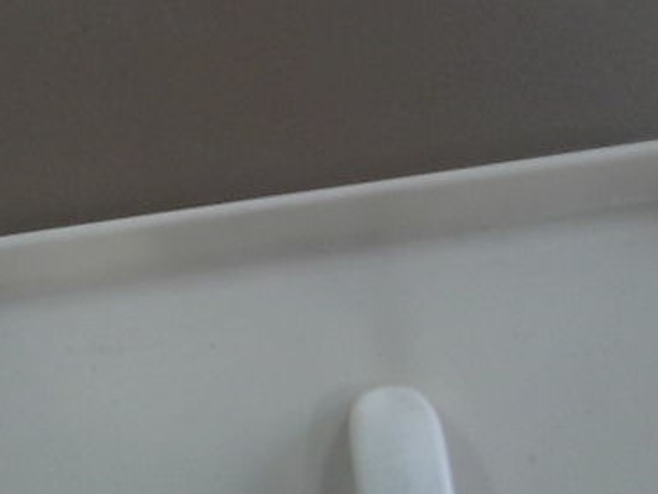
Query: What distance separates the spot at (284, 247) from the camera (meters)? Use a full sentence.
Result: Relative to the camera, the spot at (284, 247) sits at a depth of 0.170 m.
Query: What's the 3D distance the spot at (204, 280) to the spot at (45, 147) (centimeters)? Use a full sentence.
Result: The direct distance between the spot at (204, 280) and the spot at (45, 147) works out to 4.7 cm.
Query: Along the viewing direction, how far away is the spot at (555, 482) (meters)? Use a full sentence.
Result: From the viewpoint of this photo, the spot at (555, 482) is 0.163 m away.
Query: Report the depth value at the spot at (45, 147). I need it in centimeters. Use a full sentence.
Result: The distance between the lens and the spot at (45, 147) is 17.7 cm.
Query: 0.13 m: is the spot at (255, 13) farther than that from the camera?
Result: Yes.
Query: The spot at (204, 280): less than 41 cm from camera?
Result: Yes.
